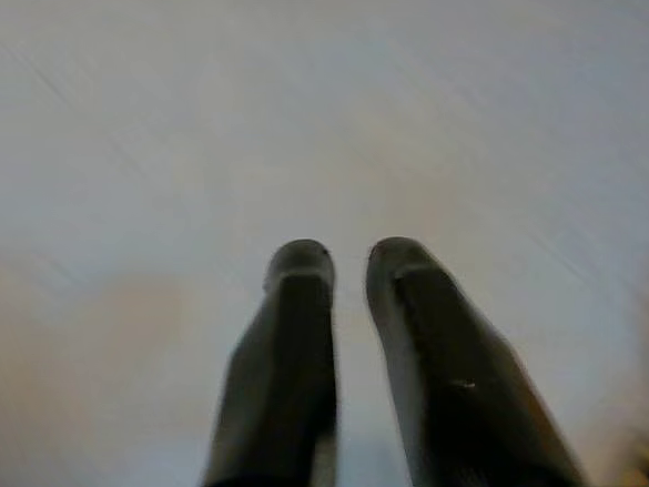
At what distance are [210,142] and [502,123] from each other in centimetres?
22.4

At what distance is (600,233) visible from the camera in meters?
0.301

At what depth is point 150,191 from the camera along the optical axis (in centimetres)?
25.8

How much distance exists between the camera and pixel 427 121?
338mm

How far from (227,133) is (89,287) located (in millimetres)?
130

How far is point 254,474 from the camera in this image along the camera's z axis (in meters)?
0.061

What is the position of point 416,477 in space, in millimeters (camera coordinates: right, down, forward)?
(17, 42, 82)

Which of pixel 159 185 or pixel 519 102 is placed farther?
pixel 519 102

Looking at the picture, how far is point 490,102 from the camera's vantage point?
36.7 centimetres

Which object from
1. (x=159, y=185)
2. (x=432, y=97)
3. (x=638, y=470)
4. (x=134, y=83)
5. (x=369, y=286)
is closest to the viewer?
(x=369, y=286)

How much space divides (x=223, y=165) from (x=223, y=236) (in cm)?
5.3

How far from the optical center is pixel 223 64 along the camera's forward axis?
332 millimetres

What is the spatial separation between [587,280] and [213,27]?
0.328m

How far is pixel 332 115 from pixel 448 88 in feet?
0.367

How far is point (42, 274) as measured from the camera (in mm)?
221

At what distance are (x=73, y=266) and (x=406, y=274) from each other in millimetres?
202

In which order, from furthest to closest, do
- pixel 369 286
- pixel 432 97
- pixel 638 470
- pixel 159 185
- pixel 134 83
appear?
1. pixel 432 97
2. pixel 134 83
3. pixel 159 185
4. pixel 638 470
5. pixel 369 286

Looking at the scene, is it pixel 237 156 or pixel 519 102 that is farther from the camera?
pixel 519 102

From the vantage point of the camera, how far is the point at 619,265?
286 millimetres

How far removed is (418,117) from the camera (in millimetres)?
338

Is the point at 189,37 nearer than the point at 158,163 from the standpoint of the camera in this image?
No

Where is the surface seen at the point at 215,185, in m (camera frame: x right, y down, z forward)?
(-0.065, -0.034, 0.268)

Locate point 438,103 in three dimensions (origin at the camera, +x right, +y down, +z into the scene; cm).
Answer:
(9.0, -11.0, 35.3)
